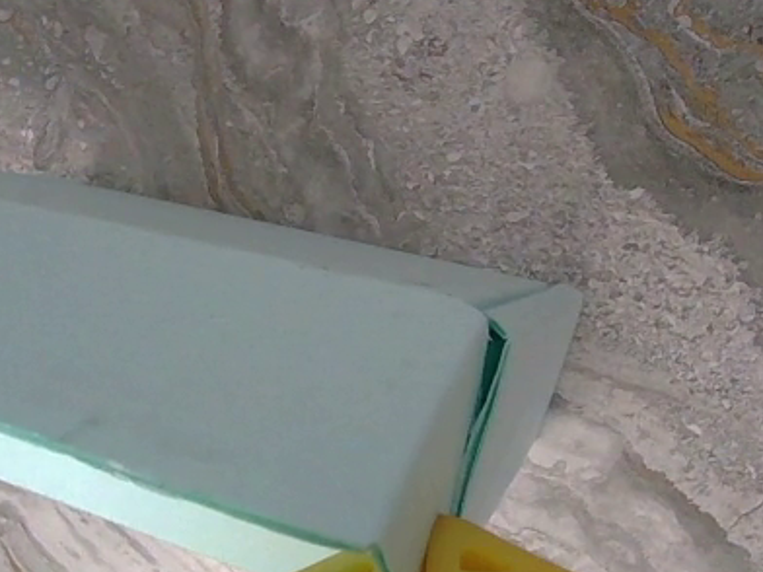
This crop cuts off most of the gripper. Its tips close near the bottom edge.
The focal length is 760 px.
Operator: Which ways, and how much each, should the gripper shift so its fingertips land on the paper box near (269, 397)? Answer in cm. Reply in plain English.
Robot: The TCP reaches the paper box near (269, 397) after a tool-frame translation of 1.8 cm to the left, 1.9 cm up and 0.9 cm forward.
